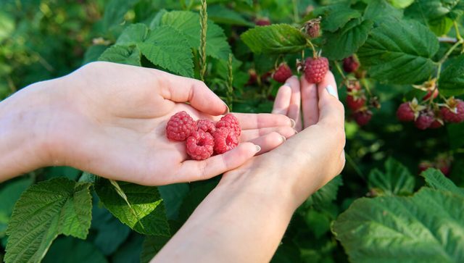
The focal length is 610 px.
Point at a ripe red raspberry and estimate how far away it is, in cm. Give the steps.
Pixel: (180, 126)
Endpoints: (167, 136), (191, 117)
Apparent span = √((191 − 167)² + (136 − 117)²) = 31 px
Actual span ≈ 2.1 cm
Distance = focal length × actual span / apparent span = 610 × 2.1 / 31 = 41.3 cm
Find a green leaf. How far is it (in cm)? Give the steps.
Pixel: (399, 52)
Endpoints: (358, 55), (437, 49)
Apparent span = √((437 − 358)² + (55 − 49)²) = 79 px
Actual span ≈ 5.9 cm
Distance = focal length × actual span / apparent span = 610 × 5.9 / 79 = 45.6 cm
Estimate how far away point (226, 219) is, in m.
0.345
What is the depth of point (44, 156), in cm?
39.6
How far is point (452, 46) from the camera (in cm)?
49.4
